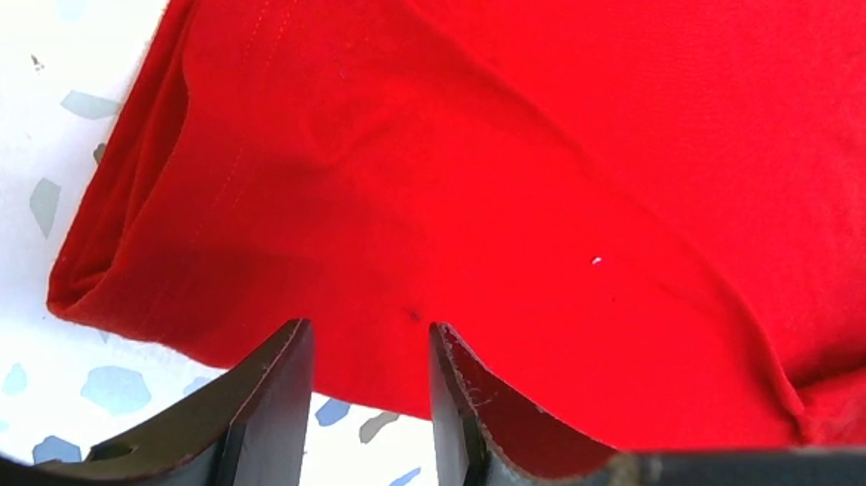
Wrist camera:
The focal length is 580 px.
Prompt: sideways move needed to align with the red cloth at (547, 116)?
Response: 6.3 centimeters to the right

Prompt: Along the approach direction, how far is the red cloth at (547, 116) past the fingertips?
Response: Roughly 9.4 centimeters

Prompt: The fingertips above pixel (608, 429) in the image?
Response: Yes

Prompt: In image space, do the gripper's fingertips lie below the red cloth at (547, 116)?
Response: Yes

